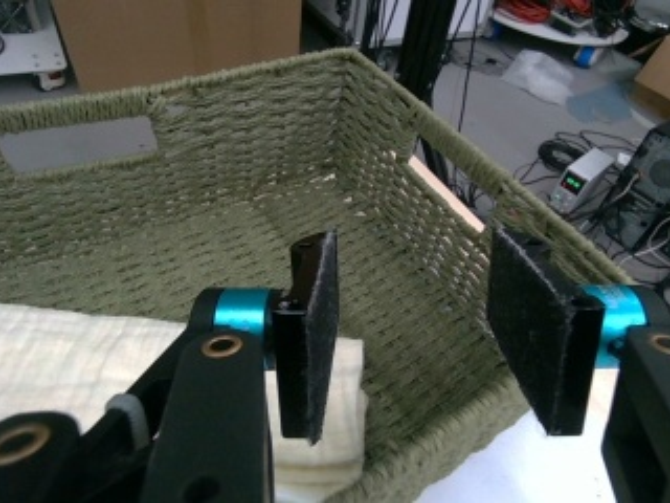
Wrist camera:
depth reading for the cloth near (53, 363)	24.9 centimeters.
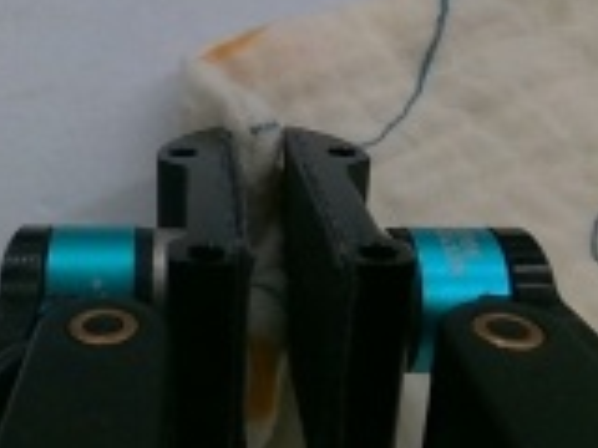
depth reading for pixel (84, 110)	12.2 centimeters.
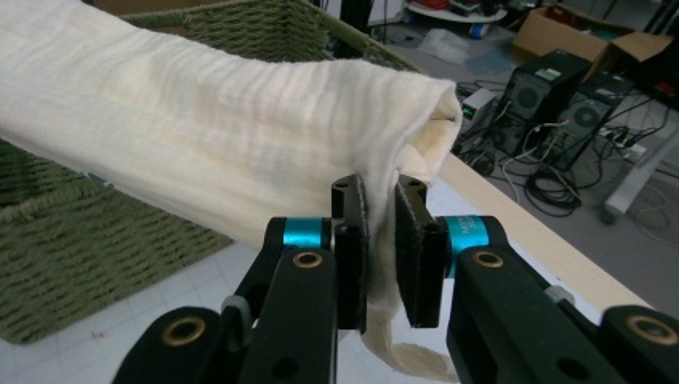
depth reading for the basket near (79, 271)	23.0 centimeters.
